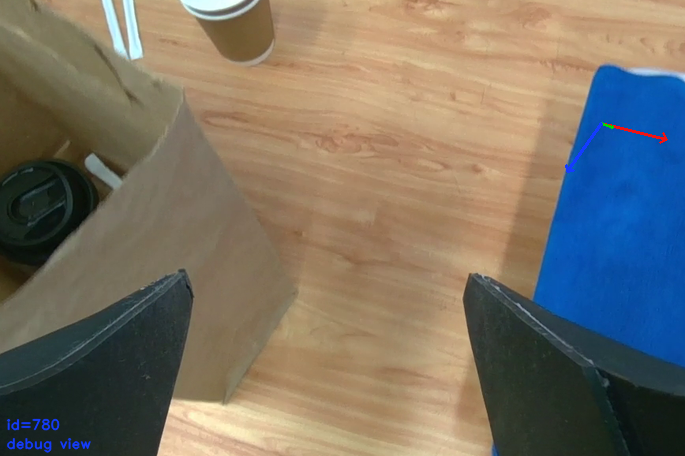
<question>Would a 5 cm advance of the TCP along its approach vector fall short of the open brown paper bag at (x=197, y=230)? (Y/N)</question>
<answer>Y</answer>
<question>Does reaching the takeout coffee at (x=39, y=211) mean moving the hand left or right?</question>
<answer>The takeout coffee at (x=39, y=211) is positioned to the gripper's left.</answer>
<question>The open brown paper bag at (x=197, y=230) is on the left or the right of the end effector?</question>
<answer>Relative to the gripper, the open brown paper bag at (x=197, y=230) is on the left.</answer>
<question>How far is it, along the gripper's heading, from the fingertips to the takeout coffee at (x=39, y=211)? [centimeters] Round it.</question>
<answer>The forward distance from the fingertips along the tool axis to the takeout coffee at (x=39, y=211) is 18 cm.</answer>
